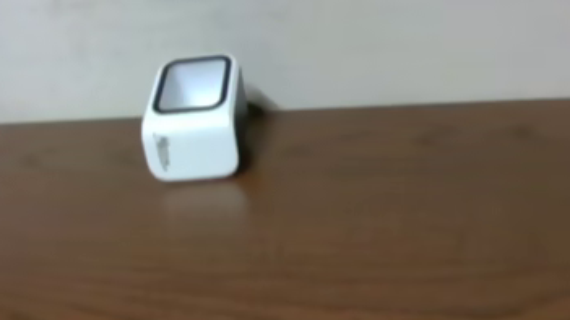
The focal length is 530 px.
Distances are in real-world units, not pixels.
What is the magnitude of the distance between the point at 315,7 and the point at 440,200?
0.256 metres

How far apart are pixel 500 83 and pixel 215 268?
0.367m

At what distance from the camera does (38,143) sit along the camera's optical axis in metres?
0.646

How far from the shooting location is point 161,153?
0.494m

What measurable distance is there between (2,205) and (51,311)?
7.52 inches

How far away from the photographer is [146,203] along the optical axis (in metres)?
0.485

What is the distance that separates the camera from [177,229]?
442 millimetres

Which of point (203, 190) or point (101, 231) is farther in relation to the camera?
point (203, 190)

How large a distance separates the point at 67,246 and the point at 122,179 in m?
0.104

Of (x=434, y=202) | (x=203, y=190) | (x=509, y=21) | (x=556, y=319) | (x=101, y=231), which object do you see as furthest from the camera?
(x=509, y=21)

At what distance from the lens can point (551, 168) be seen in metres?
0.435

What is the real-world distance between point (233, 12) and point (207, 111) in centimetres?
15.2

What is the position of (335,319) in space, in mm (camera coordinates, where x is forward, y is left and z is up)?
(324, -32, -100)

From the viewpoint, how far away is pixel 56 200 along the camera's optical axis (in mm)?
517

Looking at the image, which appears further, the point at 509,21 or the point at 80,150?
the point at 80,150

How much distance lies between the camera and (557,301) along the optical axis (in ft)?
1.003

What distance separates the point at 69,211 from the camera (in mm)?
494

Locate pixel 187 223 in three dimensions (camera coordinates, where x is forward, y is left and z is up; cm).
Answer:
(44.7, 8.0, -5.3)

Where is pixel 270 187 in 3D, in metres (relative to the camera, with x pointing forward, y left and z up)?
(0.478, 0.012, -0.025)

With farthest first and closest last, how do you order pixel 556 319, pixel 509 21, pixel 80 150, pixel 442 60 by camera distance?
1. pixel 80 150
2. pixel 442 60
3. pixel 509 21
4. pixel 556 319

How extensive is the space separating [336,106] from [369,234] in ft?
0.804

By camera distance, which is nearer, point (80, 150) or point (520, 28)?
point (520, 28)

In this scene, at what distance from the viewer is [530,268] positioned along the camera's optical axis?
0.335m
